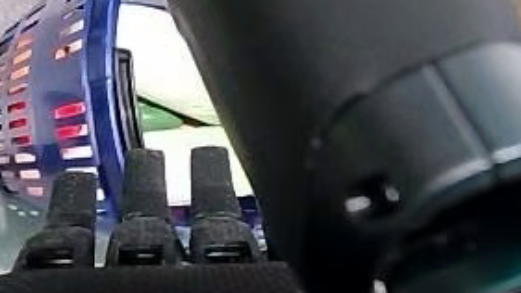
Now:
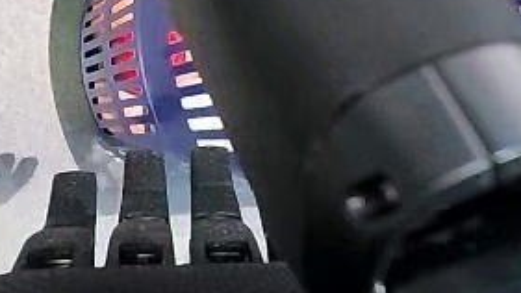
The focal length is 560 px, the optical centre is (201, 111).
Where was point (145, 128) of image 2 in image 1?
[37, 190]
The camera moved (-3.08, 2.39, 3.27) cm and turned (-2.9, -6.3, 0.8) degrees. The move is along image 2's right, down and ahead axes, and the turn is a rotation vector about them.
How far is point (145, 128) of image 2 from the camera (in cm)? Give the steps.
Same point in image 1: (37, 190)
Lens distortion: small
Without the rotation = (37, 190) rotated by (2.9, 6.3, -0.8) degrees = (104, 161)
Shift in x = 104 - 145 = -41 px
Pixels from centre = 104 - 201 = -97 px
Depth = (focal length * move right - pixels from centre * move ahead) / shift = (560 * (-3.08) - (-97) * 3.27) / (-41) = (-1724.8 - (-317.19)) / (-41) = -1407.61 / (-41) = 34.3 cm
